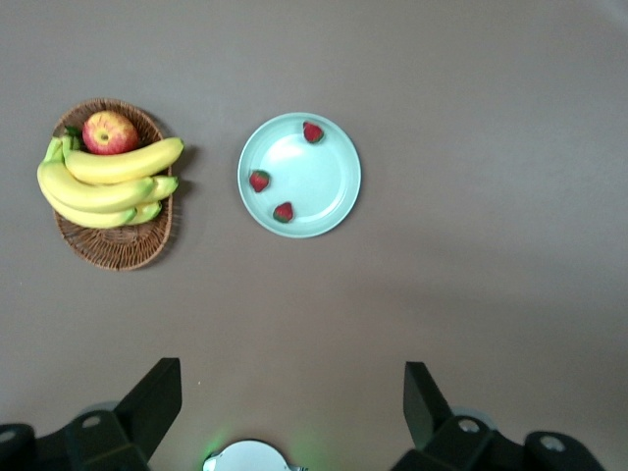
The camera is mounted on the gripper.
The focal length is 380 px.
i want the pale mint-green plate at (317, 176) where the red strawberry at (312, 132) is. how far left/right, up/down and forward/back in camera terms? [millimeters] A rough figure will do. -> left: 8 millimetres / up: 62 millimetres / back: 36 millimetres
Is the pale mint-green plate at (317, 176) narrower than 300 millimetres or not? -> yes
